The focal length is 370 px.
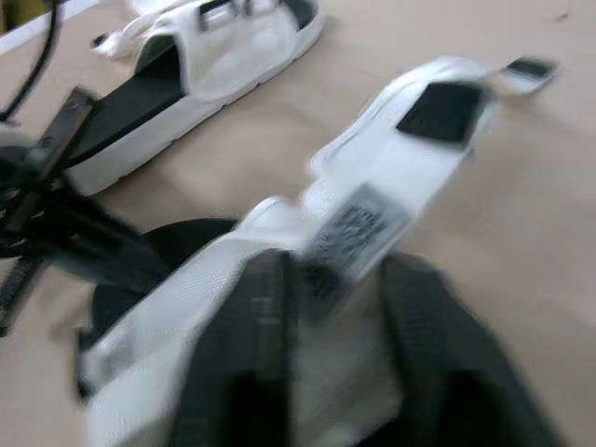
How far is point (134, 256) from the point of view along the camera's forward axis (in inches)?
6.95

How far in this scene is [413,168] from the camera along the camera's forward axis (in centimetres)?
10.2

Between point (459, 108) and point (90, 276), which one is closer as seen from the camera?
point (459, 108)

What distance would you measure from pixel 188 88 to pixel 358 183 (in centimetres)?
18.6

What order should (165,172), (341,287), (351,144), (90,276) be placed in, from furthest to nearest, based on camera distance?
(165,172)
(90,276)
(351,144)
(341,287)

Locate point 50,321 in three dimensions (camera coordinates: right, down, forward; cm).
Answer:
(-13.2, 5.0, 19.3)

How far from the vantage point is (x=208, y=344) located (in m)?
0.064

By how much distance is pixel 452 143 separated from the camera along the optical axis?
103 millimetres

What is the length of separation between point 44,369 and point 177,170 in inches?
5.32

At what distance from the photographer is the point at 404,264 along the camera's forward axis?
8.0 centimetres

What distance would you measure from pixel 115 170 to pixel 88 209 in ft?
0.248

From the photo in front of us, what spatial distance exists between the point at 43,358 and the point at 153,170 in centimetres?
13.0

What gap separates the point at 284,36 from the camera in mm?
276

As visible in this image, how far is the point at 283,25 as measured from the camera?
272mm

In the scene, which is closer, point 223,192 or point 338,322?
point 338,322

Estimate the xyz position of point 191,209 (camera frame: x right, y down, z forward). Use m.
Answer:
(-0.065, -0.011, 0.223)

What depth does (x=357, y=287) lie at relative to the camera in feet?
0.283

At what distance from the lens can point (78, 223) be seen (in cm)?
17.2

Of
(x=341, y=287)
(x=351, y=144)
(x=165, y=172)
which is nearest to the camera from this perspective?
(x=341, y=287)

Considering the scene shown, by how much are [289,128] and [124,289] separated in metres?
0.145

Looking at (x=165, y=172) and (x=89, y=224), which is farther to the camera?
(x=165, y=172)

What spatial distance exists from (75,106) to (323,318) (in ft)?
0.516

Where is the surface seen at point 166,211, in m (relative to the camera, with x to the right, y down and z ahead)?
(-0.082, -0.010, 0.227)
